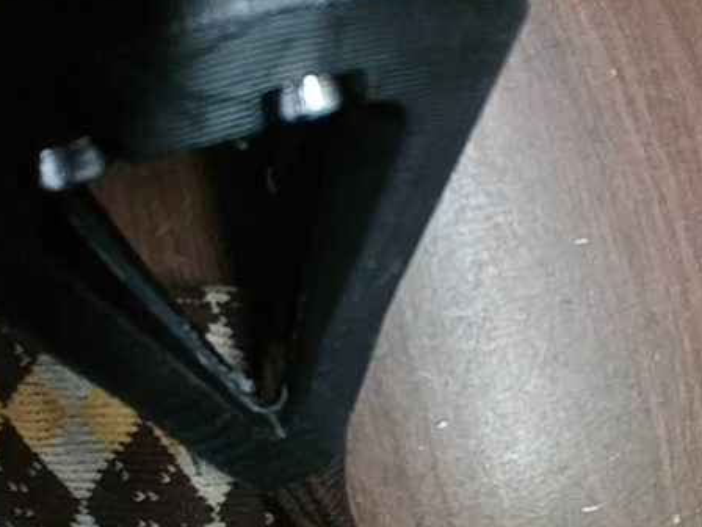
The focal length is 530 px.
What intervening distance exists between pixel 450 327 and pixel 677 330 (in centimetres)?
6.2

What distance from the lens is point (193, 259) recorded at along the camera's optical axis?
0.315ft

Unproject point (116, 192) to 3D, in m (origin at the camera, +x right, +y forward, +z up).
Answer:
(-0.044, 0.093, 0.014)

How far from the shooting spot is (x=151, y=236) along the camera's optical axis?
0.310ft

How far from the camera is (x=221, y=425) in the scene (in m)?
0.066

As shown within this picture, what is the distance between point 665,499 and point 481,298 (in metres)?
0.081

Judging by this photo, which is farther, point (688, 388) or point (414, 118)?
point (688, 388)

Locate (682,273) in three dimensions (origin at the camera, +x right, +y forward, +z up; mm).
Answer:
(82, 114, -2)

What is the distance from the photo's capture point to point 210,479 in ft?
0.304

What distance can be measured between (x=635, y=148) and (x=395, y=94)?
3.65 inches

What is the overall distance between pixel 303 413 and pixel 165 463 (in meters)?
0.037

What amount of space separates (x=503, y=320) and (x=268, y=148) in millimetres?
58

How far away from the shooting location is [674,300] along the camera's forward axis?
0.114 meters

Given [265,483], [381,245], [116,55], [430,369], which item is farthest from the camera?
[430,369]

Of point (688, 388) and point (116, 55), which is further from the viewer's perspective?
point (688, 388)

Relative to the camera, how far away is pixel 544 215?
107 mm

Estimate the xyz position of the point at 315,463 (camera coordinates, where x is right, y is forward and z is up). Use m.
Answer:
(-0.006, 0.082, -0.033)

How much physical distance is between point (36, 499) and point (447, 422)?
0.086 meters

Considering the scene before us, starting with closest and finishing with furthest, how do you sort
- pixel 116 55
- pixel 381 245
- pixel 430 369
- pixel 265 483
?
pixel 116 55 → pixel 381 245 → pixel 265 483 → pixel 430 369

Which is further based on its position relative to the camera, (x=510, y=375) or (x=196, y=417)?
(x=510, y=375)

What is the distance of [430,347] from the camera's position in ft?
0.339

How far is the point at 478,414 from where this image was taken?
105 millimetres

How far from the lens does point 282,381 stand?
0.074 m
